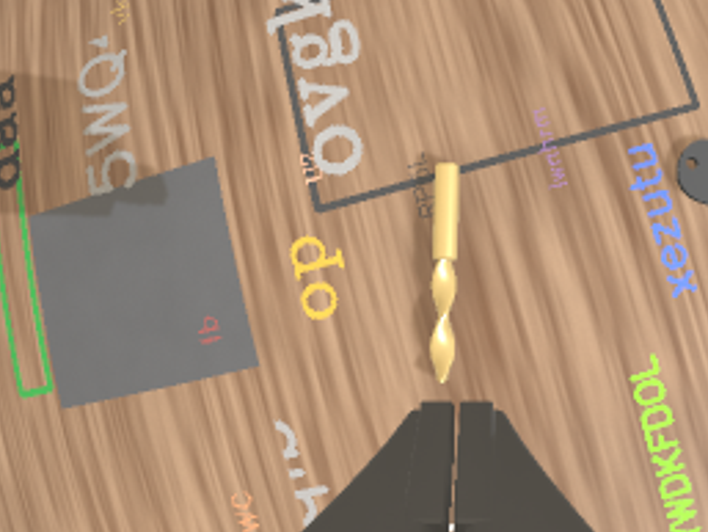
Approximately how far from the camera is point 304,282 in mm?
226

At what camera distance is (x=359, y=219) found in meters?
0.224

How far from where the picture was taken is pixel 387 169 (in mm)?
224

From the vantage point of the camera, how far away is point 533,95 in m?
0.216

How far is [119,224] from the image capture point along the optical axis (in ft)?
0.793

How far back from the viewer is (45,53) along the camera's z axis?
0.839 feet

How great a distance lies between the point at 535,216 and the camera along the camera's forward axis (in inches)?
8.38
